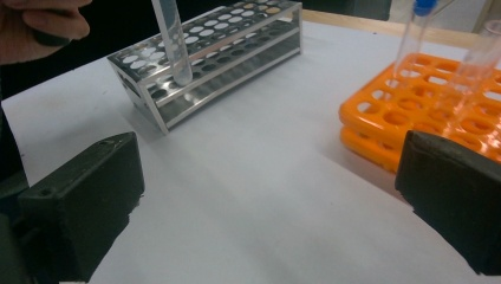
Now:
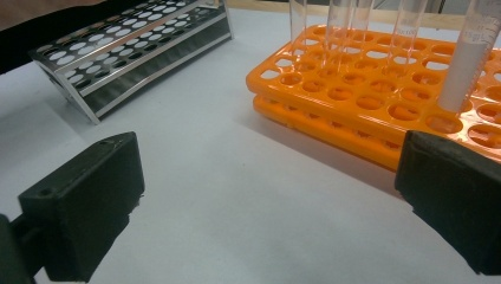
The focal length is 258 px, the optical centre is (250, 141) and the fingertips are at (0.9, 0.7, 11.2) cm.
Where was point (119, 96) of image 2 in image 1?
[190, 107]
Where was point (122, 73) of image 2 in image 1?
[196, 86]
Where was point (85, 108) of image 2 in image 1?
[157, 117]
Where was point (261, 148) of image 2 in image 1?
[349, 186]
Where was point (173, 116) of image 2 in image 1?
[245, 135]
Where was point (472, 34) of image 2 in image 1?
out of view
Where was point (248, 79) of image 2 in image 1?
[342, 109]
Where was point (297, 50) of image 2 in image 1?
[395, 81]
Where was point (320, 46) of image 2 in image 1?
[423, 80]
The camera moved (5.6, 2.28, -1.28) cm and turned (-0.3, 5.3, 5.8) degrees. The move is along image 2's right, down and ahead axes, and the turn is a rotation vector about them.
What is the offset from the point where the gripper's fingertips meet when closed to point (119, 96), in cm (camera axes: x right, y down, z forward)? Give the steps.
Match in image 1: (190, 107)
Lens distortion: small
With the camera's turn undone = (190, 107) rotated by (0.3, -5.3, -5.8) degrees = (161, 112)
Disparity in x = 161 - 119 = 42 px
Pixels from centre = 161 - 250 = -89 px
Depth = (focal length * move right - pixels from centre * move ahead) / disparity = (258 * 5.6 - (-89) * (-1.28)) / 42 = (1444.8 - 113.92) / 42 = 1330.88 / 42 = 31.7 cm
Right of the camera = (x - centre x) * depth / focal length = (119 - 250) * 31.7 / 258 = -16.1 cm
Down from the camera = (y - centre y) * depth / focal length = (96 - 141) * 31.7 / 258 = -5.5 cm
From the fingertips = (right, down, depth) - fingertips = (-16.1, -5.5, 31.7) - (0.9, 0.7, 11.2) = (-17.0, -6.2, 20.5) cm
Between the fingers? no
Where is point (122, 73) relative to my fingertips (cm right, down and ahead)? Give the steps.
Match in image 1: (196, 86)
Lens distortion: small
With the camera's turn undone = (196, 86) rotated by (0.3, -5.3, -5.8) degrees = (165, 90)
Disparity in x = 165 - 122 = 43 px
Pixels from centre = 165 - 250 = -85 px
Depth = (focal length * move right - pixels from centre * move ahead) / disparity = (258 * 5.6 - (-85) * (-1.28)) / 43 = (1444.8 - 108.8) / 43 = 1336 / 43 = 31.1 cm
Right of the camera = (x - centre x) * depth / focal length = (122 - 250) * 31.1 / 258 = -15.4 cm
Down from the camera = (y - centre y) * depth / focal length = (73 - 141) * 31.1 / 258 = -8.2 cm
From the fingertips = (right, down, depth) - fingertips = (-15.4, -8.2, 31.1) - (0.9, 0.7, 11.2) = (-16.3, -8.9, 19.9) cm
Between the fingers? no
